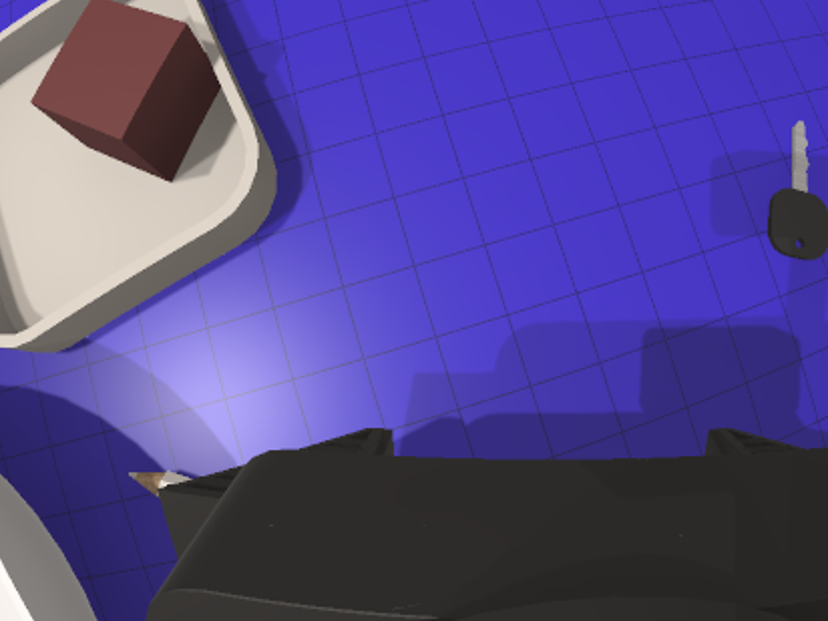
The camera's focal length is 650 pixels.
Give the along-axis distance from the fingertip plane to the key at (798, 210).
85 millimeters
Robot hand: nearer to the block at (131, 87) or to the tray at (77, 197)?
the block
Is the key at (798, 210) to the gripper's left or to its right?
right
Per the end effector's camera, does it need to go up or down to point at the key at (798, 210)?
up
